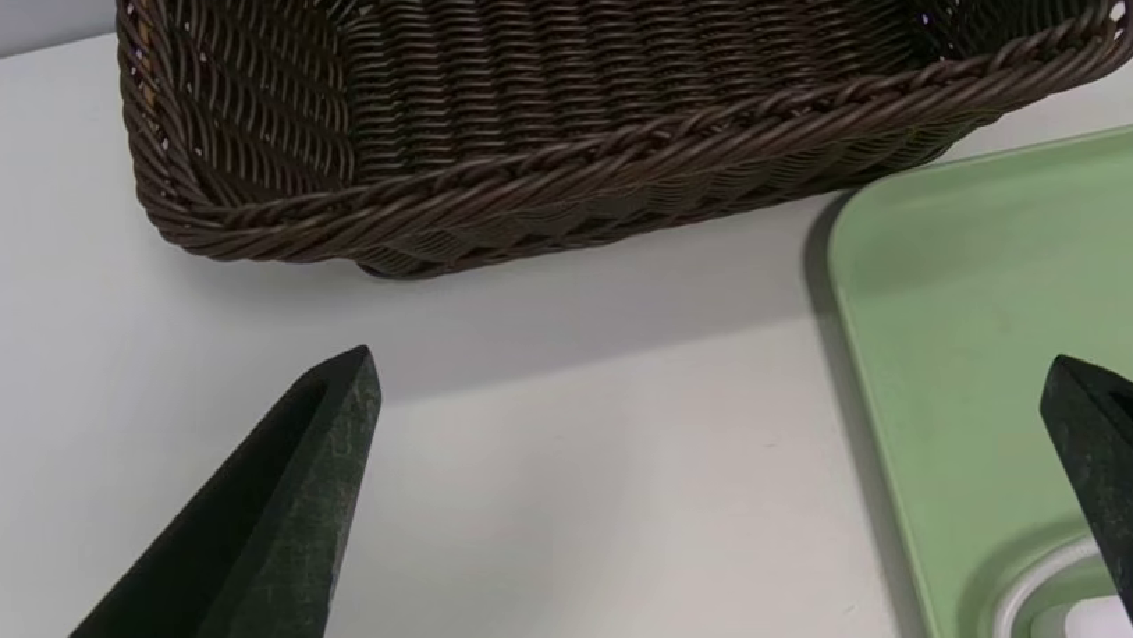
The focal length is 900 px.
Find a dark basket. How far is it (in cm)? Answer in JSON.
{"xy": [453, 84], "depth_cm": 36.8}
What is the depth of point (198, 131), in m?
0.277
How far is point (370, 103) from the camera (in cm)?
36.8
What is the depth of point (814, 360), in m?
0.324
